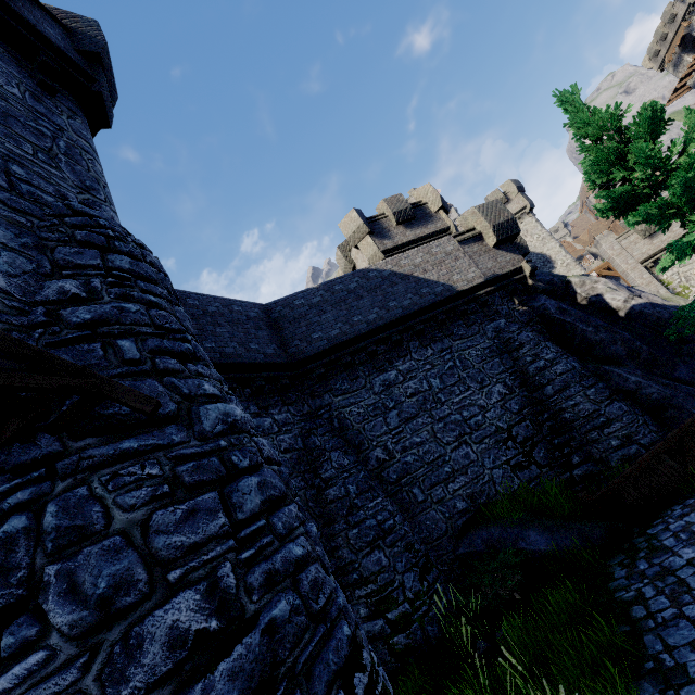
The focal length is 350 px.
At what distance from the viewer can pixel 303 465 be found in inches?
388

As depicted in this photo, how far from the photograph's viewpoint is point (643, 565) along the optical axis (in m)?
6.36

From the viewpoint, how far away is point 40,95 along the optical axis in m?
6.96

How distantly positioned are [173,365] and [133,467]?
1.56m

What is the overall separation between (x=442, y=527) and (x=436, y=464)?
69.4 inches

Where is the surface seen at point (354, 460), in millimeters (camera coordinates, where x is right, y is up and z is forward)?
(208, -3347, 10250)

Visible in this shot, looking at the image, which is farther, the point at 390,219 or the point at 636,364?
the point at 390,219

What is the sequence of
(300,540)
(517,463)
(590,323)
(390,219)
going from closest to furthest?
(300,540), (517,463), (590,323), (390,219)

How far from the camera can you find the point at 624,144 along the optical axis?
439 inches

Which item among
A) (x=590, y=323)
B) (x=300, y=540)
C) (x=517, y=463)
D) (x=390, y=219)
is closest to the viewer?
(x=300, y=540)

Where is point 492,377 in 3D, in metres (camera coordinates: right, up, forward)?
(5.18, -1.07, 12.41)

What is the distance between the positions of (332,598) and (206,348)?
6924mm

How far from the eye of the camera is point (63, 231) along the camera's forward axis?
16.9ft

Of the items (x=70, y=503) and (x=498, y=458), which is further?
(x=498, y=458)

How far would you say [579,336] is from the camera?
12.7 m

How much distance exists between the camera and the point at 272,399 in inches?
415

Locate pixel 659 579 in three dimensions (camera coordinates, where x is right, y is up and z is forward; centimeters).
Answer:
(517, -384, 576)

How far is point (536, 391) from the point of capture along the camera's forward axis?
12125mm

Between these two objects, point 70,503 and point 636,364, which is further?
point 636,364

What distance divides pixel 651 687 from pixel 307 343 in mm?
10112

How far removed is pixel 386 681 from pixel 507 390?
32.3ft

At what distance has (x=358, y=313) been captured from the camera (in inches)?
495

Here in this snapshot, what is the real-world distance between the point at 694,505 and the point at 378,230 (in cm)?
1713
